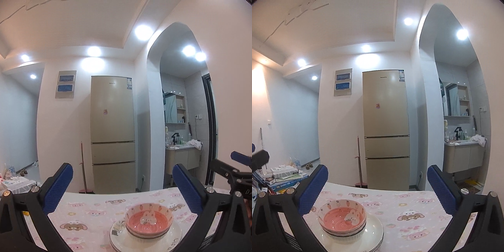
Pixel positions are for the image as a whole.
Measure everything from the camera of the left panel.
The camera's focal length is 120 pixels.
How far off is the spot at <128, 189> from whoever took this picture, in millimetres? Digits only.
1357
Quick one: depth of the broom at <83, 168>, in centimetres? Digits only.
143.1
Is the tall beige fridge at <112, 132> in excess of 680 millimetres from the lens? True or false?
True
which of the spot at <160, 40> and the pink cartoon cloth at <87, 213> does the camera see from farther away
spot at <160, 40>
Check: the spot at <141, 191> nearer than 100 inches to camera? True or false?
True
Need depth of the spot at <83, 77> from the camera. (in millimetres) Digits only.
1805
